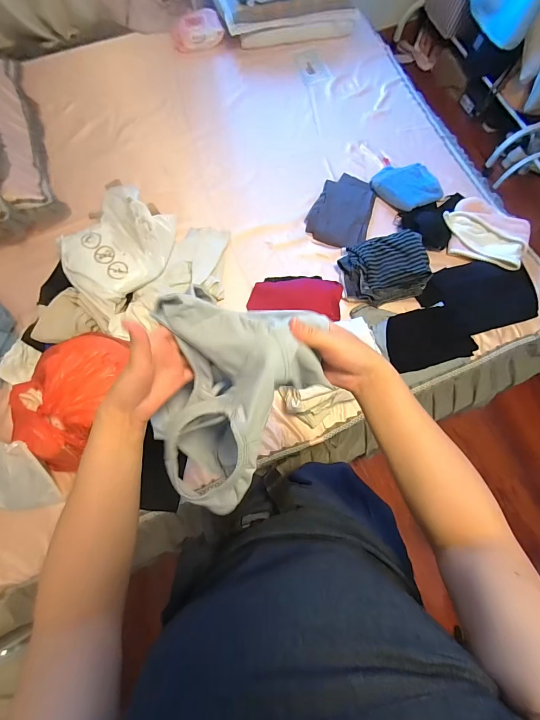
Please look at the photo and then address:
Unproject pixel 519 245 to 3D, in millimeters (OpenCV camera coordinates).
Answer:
(805, -370, 1092)

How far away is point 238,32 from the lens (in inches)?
49.93

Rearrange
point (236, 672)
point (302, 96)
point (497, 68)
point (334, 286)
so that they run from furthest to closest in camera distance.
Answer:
point (497, 68) → point (302, 96) → point (334, 286) → point (236, 672)

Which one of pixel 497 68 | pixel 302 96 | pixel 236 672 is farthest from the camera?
pixel 497 68

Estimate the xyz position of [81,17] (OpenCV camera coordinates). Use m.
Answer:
(-0.740, -1.349, 1.329)

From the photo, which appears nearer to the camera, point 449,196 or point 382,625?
point 382,625

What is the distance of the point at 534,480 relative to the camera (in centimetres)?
142.9

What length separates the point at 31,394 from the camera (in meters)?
0.82

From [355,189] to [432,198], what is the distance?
0.26 meters

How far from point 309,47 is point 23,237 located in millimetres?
1260

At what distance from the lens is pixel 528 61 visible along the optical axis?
149.7cm

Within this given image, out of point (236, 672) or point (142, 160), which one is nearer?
point (236, 672)

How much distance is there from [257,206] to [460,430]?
119.3 centimetres

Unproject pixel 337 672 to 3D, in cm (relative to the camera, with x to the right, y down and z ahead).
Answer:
(4.1, 18.9, 20.5)

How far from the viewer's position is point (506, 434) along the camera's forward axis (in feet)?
4.68

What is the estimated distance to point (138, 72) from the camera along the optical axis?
136.5cm

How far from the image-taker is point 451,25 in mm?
1749

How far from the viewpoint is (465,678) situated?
21.0 centimetres

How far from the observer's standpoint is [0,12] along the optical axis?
3.940 feet

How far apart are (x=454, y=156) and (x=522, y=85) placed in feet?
2.46

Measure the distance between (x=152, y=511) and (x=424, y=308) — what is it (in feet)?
3.34

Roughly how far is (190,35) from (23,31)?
62.1 centimetres

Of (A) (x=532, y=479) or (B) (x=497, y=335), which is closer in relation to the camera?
(B) (x=497, y=335)
